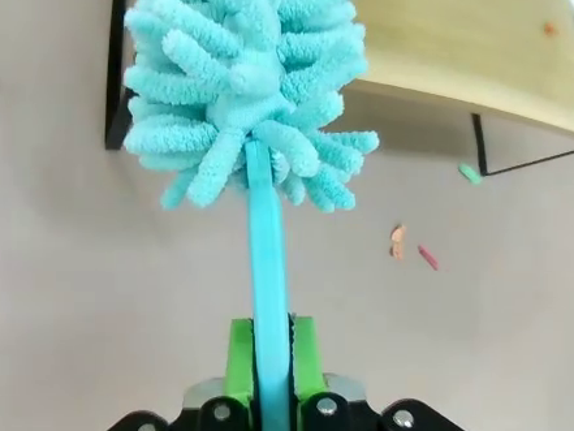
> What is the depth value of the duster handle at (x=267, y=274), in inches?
I'd estimate 5.0 in.
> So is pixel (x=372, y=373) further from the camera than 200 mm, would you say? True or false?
True
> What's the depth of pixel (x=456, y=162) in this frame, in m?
Maybe 0.499 m.
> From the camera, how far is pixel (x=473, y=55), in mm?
About 290 mm from the camera.
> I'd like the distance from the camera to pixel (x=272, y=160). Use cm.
I'd say 13.7 cm.
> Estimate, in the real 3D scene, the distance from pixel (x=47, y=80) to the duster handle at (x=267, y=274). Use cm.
About 28.2 cm, straight-line.
